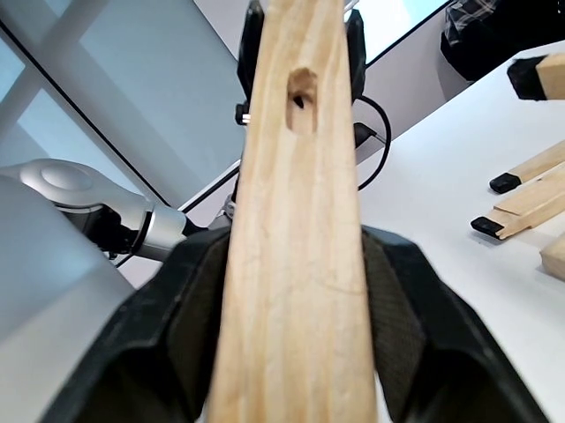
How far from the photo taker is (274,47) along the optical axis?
0.101m

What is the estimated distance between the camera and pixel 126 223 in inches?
11.47

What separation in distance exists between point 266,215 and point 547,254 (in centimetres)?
22.7

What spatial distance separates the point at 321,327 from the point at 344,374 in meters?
0.012

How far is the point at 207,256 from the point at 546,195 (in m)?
0.311

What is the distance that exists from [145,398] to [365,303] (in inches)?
2.16

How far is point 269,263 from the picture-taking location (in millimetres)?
73

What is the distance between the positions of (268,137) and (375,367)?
0.246 feet

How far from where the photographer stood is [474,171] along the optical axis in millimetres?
379

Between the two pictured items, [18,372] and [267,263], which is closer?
[267,263]

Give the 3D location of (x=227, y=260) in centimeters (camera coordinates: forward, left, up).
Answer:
(7.5, 1.7, -1.0)

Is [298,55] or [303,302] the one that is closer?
[303,302]

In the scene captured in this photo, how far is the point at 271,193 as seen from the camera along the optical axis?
8.2cm

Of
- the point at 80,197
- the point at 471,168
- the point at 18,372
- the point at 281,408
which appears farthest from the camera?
the point at 471,168

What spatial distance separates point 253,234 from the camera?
76mm

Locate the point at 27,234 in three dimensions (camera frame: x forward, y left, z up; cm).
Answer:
(18.5, 18.0, -0.7)

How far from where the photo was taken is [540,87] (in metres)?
0.145

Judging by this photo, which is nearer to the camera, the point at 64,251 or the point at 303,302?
the point at 303,302

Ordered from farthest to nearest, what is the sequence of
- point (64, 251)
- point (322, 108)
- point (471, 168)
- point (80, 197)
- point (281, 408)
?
point (471, 168), point (80, 197), point (64, 251), point (322, 108), point (281, 408)

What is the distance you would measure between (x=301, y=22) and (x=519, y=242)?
265 mm

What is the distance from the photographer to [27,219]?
19.3cm

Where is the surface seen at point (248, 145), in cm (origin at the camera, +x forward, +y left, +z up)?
(8.9, 1.3, 2.6)

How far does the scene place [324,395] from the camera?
0.203 feet
